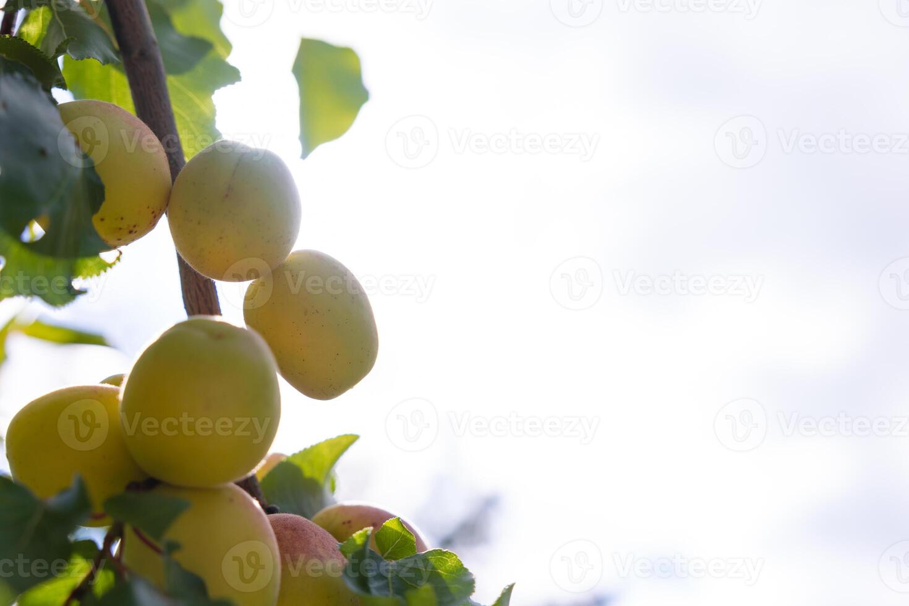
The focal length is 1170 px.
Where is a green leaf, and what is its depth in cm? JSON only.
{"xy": [326, 92], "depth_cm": 47.9}
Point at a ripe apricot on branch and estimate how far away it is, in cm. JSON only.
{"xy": [201, 404], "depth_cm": 30.0}
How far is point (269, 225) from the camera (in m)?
0.36
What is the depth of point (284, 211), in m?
0.36
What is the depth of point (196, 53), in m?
0.43
